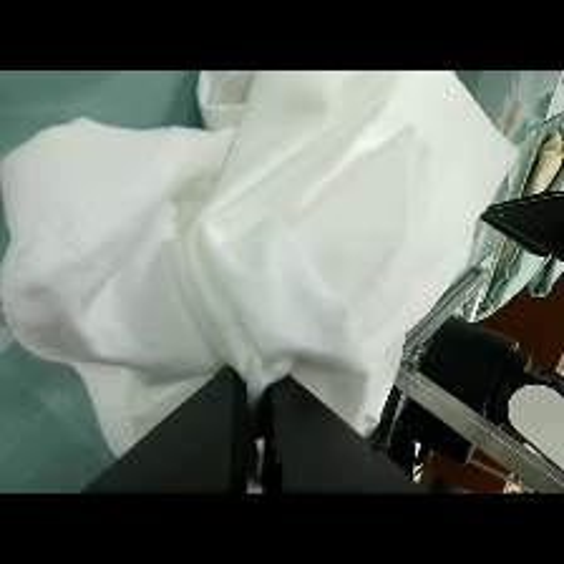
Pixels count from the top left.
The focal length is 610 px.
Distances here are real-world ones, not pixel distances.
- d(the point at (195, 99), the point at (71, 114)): 5.5 cm
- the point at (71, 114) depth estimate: 18.0 cm
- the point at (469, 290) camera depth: 71.7 cm
